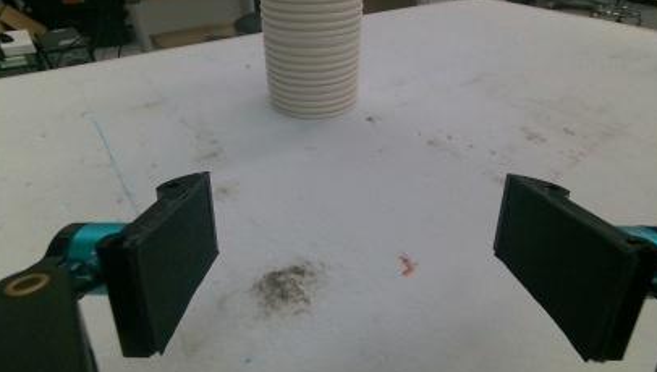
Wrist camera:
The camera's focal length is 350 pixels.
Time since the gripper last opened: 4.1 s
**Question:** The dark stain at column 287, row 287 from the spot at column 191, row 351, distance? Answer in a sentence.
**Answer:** A string stretched from the dark stain at column 287, row 287 to the spot at column 191, row 351 would measure 4 centimetres.

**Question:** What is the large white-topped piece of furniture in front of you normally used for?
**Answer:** Working or placing things on

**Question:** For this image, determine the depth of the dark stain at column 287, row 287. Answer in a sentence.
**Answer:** Along the camera's viewing axis, the dark stain at column 287, row 287 is 15 centimetres out.

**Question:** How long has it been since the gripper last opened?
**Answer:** It has been 4.1 s since the gripper last opened.

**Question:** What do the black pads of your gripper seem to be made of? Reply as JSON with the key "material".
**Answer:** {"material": "plastic or rubber"}

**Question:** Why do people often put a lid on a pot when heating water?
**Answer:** A lid keeps heat and steam in, so the water boils sooner.

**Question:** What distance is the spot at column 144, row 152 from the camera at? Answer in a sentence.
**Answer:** The camera's distance to the spot at column 144, row 152 comes out to 23 centimetres.

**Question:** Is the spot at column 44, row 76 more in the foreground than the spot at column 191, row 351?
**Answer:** no

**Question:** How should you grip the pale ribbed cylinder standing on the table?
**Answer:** Gently, around its sides

